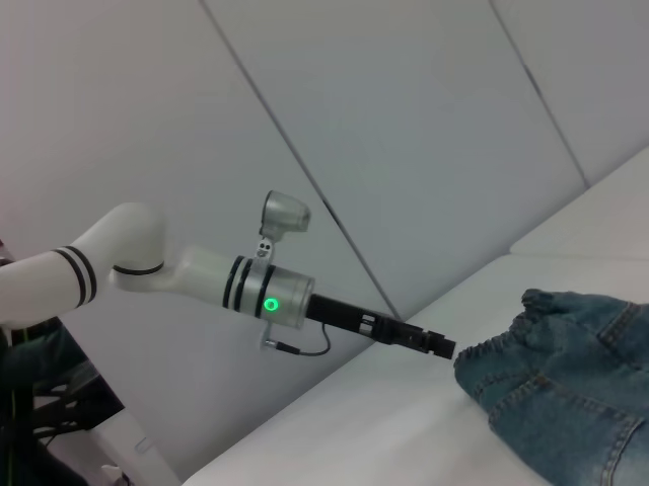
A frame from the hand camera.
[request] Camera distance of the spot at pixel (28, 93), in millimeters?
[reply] 818 millimeters
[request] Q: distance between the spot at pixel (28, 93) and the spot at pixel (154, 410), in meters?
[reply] 0.468 meters
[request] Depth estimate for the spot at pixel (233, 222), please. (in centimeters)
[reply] 88.1 centimeters
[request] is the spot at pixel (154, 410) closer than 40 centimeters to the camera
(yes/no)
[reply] no
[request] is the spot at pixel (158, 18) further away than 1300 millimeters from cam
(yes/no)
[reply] no
